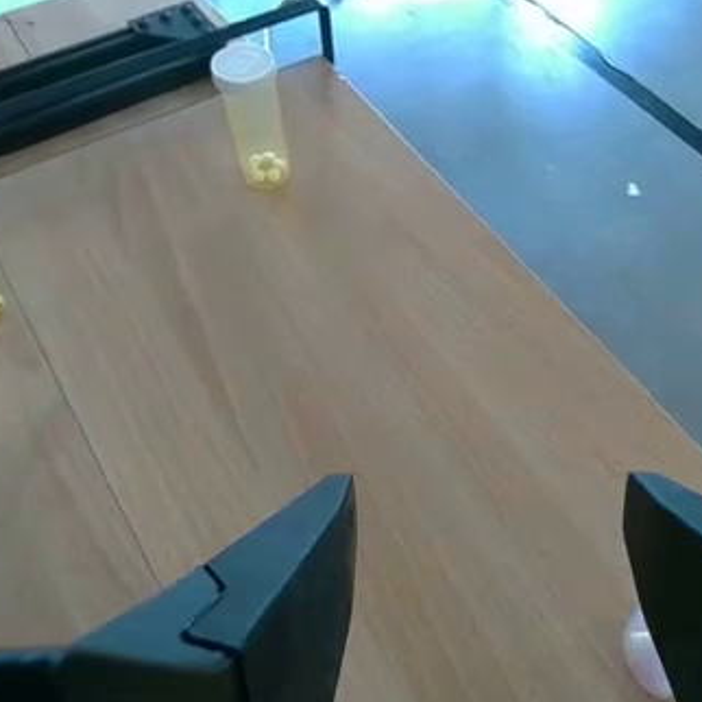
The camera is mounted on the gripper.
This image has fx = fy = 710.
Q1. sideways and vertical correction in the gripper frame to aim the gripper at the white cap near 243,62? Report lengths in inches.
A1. Left by 3.6 in; up by 3.1 in.

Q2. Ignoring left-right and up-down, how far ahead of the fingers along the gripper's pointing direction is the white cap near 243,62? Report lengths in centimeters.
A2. 22.6 cm.

